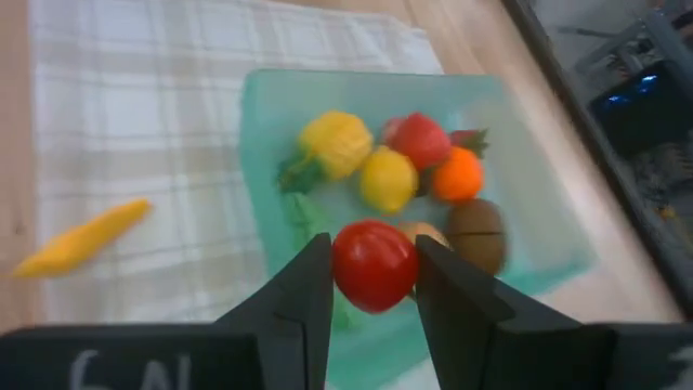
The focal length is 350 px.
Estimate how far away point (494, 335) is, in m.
0.058
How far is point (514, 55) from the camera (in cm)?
51.5
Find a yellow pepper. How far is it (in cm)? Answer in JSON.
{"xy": [80, 243], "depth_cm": 17.8}
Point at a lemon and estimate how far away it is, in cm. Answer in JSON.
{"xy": [388, 183], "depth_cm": 26.2}
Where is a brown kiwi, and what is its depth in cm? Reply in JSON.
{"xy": [474, 231], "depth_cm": 27.0}
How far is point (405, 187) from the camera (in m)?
0.267
